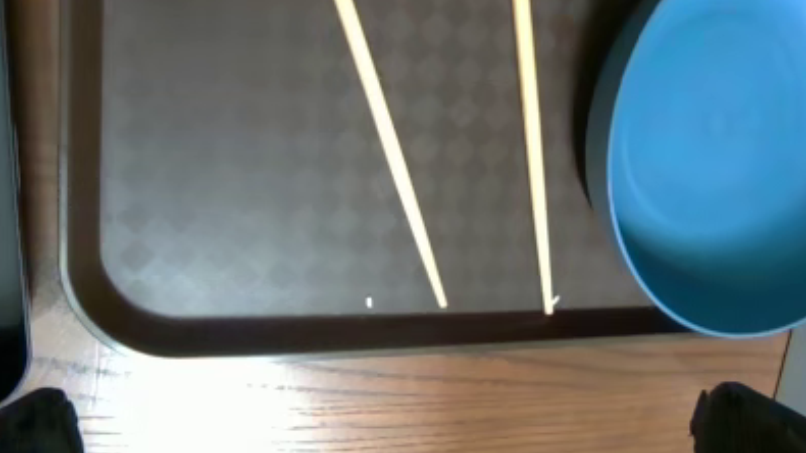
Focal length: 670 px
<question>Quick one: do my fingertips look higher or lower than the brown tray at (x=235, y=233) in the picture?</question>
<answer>Lower</answer>
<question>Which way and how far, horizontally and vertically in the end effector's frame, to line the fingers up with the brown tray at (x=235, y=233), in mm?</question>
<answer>63 to the left, 73 down</answer>
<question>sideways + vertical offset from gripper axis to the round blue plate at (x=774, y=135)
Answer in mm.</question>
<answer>215 to the right, 62 down</answer>
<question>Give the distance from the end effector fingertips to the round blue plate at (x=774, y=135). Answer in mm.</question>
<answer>349</answer>
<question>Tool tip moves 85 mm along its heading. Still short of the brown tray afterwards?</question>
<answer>Yep</answer>
